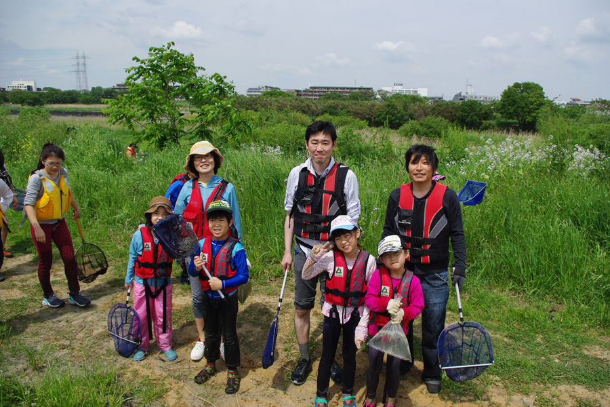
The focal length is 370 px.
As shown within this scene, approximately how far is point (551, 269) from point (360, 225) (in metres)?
2.50

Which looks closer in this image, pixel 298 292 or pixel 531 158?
pixel 298 292

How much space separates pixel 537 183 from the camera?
19.7ft

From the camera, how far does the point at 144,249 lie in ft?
11.1

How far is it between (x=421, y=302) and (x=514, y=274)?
9.02ft

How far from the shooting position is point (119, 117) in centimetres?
881

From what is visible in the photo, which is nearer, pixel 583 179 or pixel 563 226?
pixel 563 226

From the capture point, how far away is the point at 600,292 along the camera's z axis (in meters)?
4.34

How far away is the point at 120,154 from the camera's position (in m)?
9.94

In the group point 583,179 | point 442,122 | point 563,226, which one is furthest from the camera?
point 442,122

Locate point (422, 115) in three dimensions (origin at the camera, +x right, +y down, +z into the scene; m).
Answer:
(15.71, -11.73, 49.94)

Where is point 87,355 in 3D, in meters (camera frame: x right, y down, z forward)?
(-2.10, 1.47, 3.62)

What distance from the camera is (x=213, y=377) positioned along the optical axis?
3.31m

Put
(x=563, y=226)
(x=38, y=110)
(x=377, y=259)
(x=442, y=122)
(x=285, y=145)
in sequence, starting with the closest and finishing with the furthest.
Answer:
(x=377, y=259)
(x=563, y=226)
(x=285, y=145)
(x=38, y=110)
(x=442, y=122)

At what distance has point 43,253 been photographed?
4348 millimetres

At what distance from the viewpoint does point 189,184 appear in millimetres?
3543

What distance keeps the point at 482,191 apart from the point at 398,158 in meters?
5.55

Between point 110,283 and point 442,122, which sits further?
point 442,122

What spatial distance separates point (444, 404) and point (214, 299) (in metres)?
2.07

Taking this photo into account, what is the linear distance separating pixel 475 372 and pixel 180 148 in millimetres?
8200

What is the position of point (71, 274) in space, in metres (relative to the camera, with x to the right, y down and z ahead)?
(-2.88, 0.87, 4.61)

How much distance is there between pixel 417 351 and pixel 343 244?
5.99ft

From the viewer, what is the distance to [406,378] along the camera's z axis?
3344 millimetres
